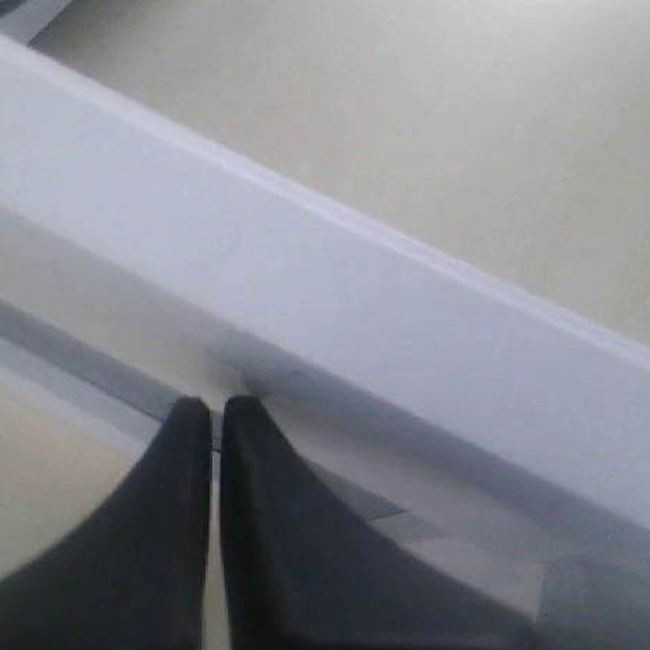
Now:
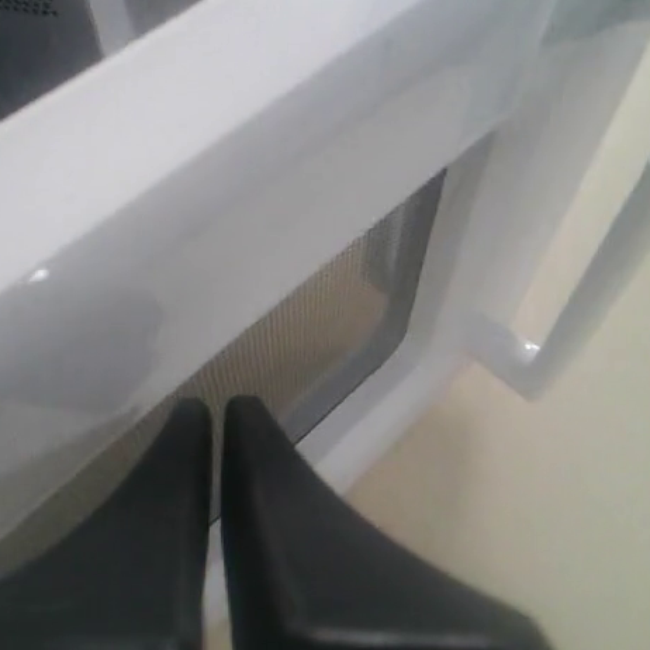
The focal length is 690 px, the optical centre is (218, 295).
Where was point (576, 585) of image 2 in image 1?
[380, 224]
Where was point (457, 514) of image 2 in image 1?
[320, 165]
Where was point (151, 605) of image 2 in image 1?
on the gripper
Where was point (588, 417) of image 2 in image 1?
[438, 131]
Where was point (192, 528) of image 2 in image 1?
on the gripper
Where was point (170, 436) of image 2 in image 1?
on the gripper
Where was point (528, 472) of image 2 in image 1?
[380, 153]
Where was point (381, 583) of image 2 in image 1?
on the gripper
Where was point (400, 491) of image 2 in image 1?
[286, 142]
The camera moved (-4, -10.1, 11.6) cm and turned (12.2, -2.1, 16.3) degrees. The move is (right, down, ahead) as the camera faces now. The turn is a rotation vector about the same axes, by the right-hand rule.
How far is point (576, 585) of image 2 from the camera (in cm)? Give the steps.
In image 1: (380, 224)
Lens distortion: small
Corrected for the turn = (380, 224) rotated by (-12.2, 2.1, -16.3) degrees = (400, 323)
Disparity in y = 323 - 585 = -262 px
Pixels from centre = 323 - 295 = 28 px
Depth = (focal length · move down - pixels from centre · move ahead) / disparity = (690 · (-10.1) - 28 · 11.6) / (-262) = (-6969 - 324.8) / (-262) = -7293.8 / (-262) = 27.8 cm
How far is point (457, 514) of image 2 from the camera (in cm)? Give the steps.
In image 1: (320, 165)
Lens distortion: small
Corrected for the turn = (320, 165) rotated by (-12.2, 2.1, -16.3) degrees = (324, 285)
Disparity in y = 285 - 514 = -229 px
Pixels from centre = 285 - 295 = -10 px
Depth = (focal length · move down - pixels from centre · move ahead) / disparity = (690 · (-10.1) - (-10) · 11.6) / (-229) = (-6969 - (-116)) / (-229) = -6853 / (-229) = 29.9 cm
